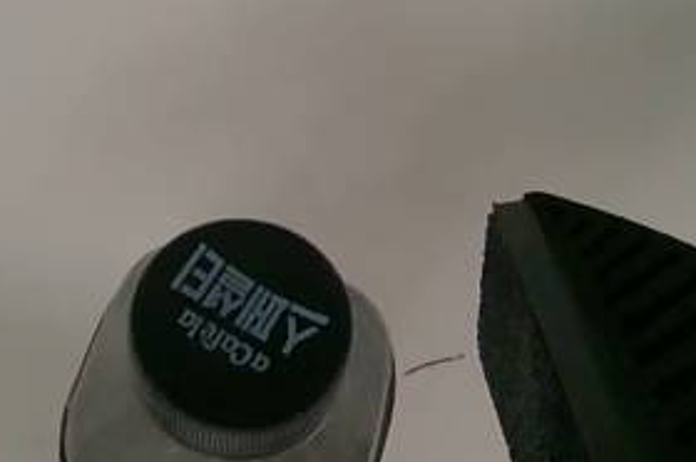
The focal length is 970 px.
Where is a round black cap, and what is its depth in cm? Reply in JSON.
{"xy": [242, 326], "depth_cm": 16.6}
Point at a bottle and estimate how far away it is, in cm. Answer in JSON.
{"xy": [229, 403], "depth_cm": 16.0}
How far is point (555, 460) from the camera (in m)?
0.09
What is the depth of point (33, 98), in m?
0.38
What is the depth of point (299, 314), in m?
0.17
